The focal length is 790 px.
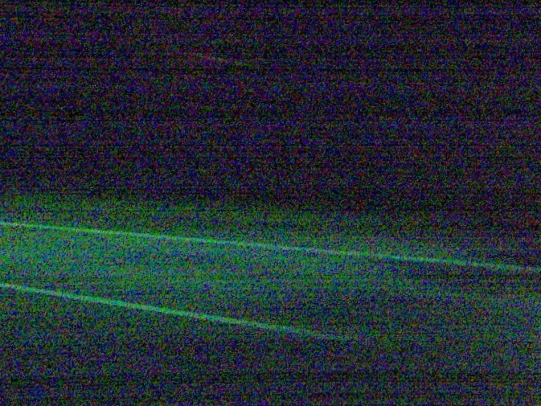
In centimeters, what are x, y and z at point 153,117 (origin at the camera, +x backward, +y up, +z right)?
(-2492, 254, -354)

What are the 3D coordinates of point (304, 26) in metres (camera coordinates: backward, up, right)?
(-27.79, 6.05, 1.22)

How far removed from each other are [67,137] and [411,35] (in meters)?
12.9

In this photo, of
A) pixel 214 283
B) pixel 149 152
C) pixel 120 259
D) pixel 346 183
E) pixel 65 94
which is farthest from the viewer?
pixel 65 94

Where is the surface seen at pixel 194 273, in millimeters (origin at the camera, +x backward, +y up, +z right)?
(-9347, -767, -842)

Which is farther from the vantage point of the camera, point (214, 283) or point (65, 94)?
point (65, 94)

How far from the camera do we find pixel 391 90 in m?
19.2

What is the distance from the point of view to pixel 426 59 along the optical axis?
18914mm

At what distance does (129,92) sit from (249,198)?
1398cm

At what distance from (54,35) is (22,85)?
7.84ft

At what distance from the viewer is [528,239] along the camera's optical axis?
11860mm

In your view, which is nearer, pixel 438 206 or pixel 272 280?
pixel 272 280

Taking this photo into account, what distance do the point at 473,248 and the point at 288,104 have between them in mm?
13084

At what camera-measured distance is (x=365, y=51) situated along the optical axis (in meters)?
20.4

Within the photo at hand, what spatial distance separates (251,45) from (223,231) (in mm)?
13424

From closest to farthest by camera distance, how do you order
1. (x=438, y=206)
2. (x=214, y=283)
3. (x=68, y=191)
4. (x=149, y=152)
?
1. (x=214, y=283)
2. (x=438, y=206)
3. (x=68, y=191)
4. (x=149, y=152)

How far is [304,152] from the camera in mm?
19002

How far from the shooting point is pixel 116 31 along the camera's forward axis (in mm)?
29677

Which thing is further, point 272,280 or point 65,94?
point 65,94

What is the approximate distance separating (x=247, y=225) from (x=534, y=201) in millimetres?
5143

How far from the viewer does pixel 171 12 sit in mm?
27772

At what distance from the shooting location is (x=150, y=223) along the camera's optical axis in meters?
15.1

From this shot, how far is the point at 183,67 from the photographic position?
26799mm
